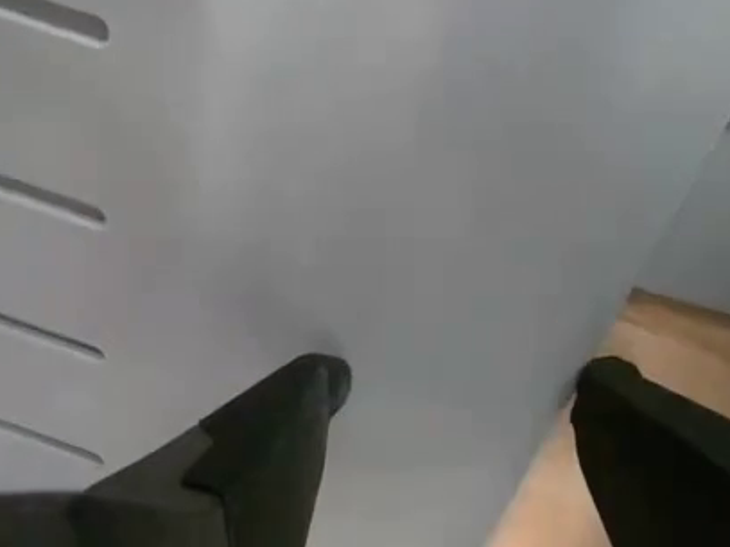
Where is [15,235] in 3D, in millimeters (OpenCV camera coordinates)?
(-67, -7, 116)

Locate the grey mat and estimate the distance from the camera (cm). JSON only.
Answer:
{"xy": [348, 164], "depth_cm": 9.4}

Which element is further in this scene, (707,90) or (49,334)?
(49,334)

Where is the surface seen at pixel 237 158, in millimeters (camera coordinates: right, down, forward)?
(-21, -19, 98)

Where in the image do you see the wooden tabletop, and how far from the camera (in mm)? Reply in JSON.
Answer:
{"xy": [727, 373], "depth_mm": 96}

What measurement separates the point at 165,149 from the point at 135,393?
0.056 metres

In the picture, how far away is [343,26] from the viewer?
0.085 meters

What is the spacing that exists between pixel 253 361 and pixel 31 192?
52 millimetres

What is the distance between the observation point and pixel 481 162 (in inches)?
3.51

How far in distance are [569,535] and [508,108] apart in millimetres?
87

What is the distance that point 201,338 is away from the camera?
11.6 cm

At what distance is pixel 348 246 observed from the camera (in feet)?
0.329

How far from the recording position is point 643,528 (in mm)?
78

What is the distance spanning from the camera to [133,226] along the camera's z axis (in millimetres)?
109

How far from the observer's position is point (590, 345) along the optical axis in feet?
0.321

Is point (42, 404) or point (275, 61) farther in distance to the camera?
point (42, 404)

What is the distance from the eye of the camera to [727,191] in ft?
0.275
